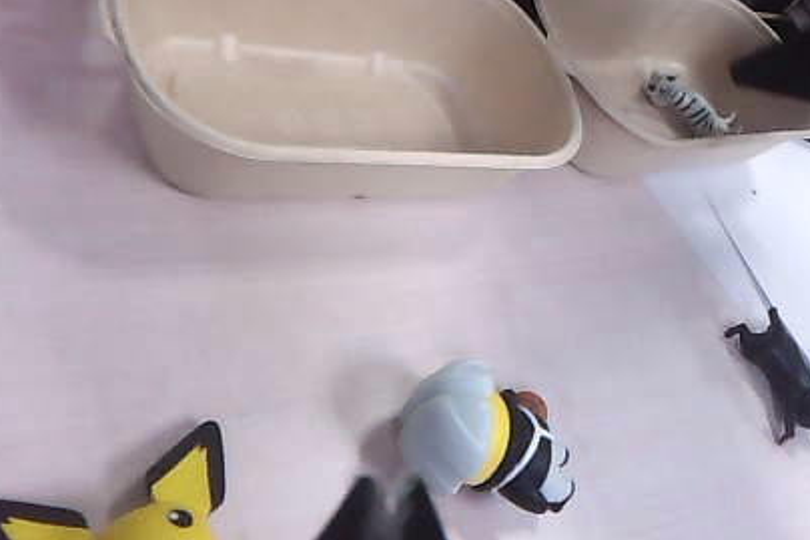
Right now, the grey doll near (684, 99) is 432 mm from the gripper tips.
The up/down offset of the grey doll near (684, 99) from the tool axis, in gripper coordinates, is 144 mm down.
